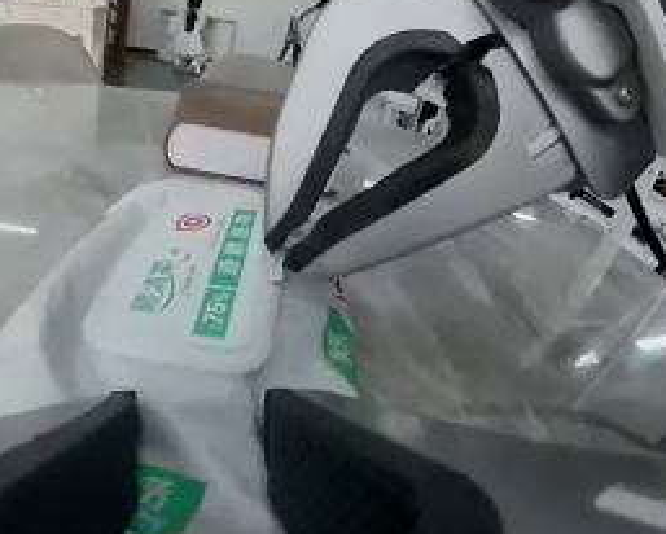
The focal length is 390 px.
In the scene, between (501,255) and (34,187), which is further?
(501,255)

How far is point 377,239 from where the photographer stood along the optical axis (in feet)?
0.488

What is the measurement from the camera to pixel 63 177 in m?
0.250

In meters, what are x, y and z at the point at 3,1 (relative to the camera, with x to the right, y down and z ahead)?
(-2.348, -1.994, 1.792)

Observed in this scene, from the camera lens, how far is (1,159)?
0.237 m

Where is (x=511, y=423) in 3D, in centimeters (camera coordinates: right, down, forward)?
(9.6, 8.2, 21.0)

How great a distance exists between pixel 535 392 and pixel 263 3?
19.359 ft

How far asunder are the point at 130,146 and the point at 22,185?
133mm

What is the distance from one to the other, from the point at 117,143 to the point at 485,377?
0.364 m

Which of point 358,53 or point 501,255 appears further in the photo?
point 501,255

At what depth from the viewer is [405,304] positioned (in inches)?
10.32

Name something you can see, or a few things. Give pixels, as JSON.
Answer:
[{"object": "wet wipes pack", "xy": [47, 359]}]

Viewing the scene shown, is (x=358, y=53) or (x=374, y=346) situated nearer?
(x=358, y=53)

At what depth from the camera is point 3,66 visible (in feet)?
1.609

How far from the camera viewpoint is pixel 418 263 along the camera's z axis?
0.313 m

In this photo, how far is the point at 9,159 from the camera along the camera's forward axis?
24.2cm

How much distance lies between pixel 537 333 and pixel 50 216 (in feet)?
1.143

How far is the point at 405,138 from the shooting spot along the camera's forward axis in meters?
0.749
